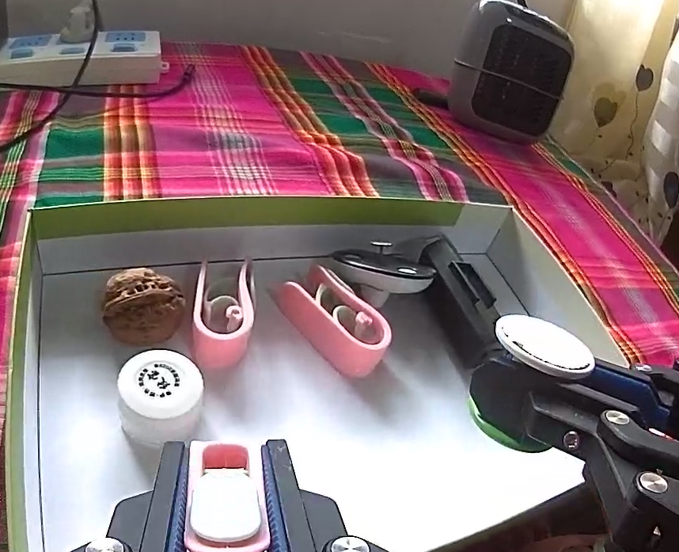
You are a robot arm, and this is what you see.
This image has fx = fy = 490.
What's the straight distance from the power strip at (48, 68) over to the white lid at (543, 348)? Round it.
About 36 centimetres, straight-line.
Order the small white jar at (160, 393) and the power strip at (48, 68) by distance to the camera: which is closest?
The small white jar is closest.
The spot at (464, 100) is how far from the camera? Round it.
Somewhere near 43 centimetres.
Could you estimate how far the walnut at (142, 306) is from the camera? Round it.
It's roughly 16 centimetres from the lens.
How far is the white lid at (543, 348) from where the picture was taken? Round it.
It's 14 centimetres away.
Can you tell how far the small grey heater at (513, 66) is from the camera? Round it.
The camera is 41 centimetres from the small grey heater at (513, 66).
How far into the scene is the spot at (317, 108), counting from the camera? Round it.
38 centimetres.
